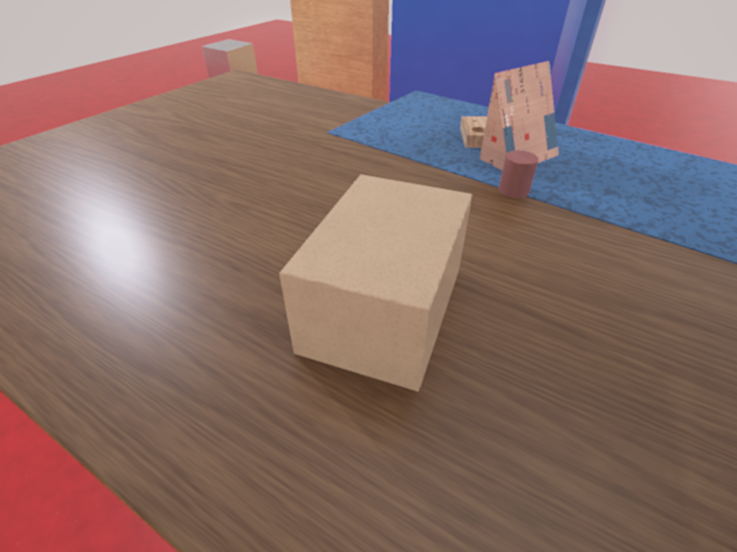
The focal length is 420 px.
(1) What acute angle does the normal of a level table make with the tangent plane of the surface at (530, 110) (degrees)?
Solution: 26
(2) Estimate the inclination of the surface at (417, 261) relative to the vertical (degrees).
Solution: 90
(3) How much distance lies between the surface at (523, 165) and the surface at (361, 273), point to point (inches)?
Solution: 11.1
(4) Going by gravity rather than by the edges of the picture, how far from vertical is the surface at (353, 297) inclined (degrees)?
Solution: 1
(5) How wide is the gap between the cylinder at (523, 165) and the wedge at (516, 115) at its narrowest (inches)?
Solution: 1.0
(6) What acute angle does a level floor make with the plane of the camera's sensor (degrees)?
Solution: 49
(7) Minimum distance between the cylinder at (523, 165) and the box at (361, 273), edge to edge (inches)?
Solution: 5.8
